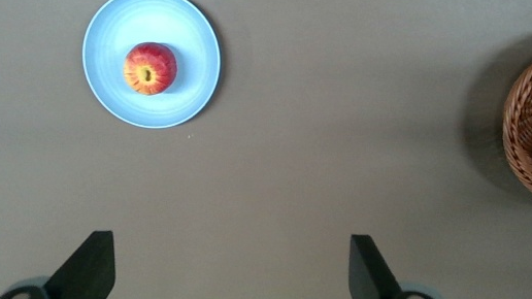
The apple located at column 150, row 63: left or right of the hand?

left

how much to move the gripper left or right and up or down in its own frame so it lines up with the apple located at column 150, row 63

0.132 meters to the left, 0.087 meters up

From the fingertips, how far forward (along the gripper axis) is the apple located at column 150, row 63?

0.370 meters

